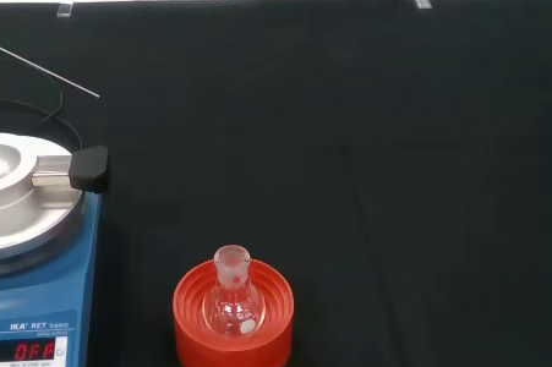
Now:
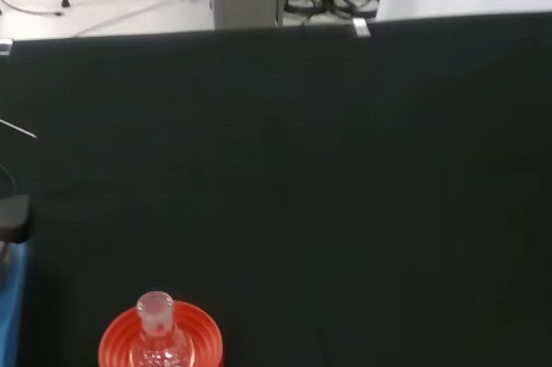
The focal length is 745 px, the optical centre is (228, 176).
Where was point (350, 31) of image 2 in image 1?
[410, 3]
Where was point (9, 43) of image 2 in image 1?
[70, 5]
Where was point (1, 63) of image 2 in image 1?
[63, 23]
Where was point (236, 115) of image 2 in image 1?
[298, 82]
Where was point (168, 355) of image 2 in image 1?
[239, 308]
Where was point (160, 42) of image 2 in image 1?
[220, 8]
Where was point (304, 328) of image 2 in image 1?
[369, 290]
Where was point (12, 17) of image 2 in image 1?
out of view
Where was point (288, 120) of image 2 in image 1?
[349, 89]
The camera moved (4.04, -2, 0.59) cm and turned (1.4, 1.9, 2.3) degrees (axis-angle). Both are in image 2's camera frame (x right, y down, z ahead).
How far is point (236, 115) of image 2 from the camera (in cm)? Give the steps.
In image 1: (298, 82)
Lens distortion: small
Without the rotation = (298, 82) rotated by (-1.4, -1.9, -2.3) degrees = (270, 98)
Parallax in x = 270 - 236 = 34 px
Pixels from centre = 270 - 228 = 42 px
Depth = (focal length * move right - pixels from centre * move ahead) / parallax = (745 * 4.04 - 42 * 0.59) / 34 = (3009.8 - 24.78) / 34 = 2985.02 / 34 = 87.8 cm
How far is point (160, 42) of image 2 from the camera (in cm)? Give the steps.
In image 1: (220, 8)
Lens distortion: small
Without the rotation = (220, 8) rotated by (-1.4, -1.9, -2.3) degrees = (189, 28)
Parallax in x = 189 - 160 = 29 px
Pixels from centre = 189 - 228 = -39 px
Depth = (focal length * move right - pixels from centre * move ahead) / parallax = (745 * 4.04 - (-39) * 0.59) / 29 = (3009.8 - (-23.01)) / 29 = 3032.81 / 29 = 104.6 cm
